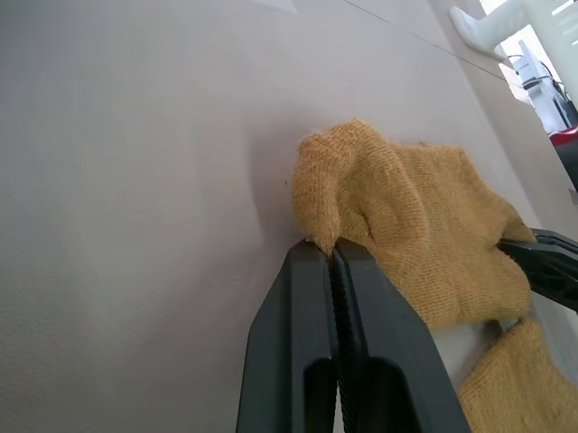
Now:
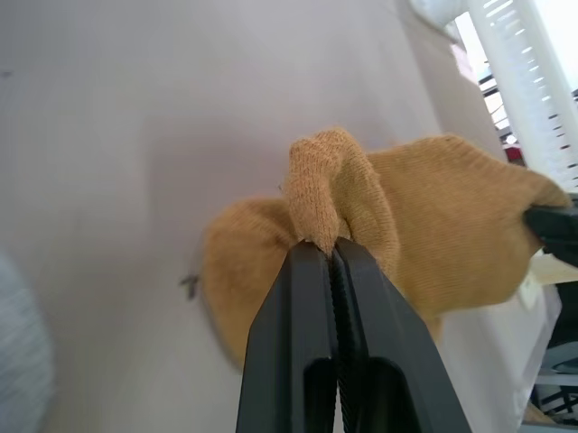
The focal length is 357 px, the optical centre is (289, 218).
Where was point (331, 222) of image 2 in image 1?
moved
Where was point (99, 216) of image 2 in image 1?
out of view
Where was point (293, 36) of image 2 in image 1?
hidden
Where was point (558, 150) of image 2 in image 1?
out of view
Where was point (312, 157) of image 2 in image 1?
moved
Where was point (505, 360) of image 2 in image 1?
out of view
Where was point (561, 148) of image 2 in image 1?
out of view
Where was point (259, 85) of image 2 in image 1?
hidden
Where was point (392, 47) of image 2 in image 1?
[455, 95]
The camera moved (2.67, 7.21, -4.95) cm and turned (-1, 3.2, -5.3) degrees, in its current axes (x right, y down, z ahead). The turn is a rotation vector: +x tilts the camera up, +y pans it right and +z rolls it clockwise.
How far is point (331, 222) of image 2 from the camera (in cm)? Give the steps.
Same point in image 1: it moved, so can't triangulate
Estimated depth ~ 9.2 cm
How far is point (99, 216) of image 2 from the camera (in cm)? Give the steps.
Same point in image 1: out of view, so can't triangulate
Estimated depth ~ 10.5 cm
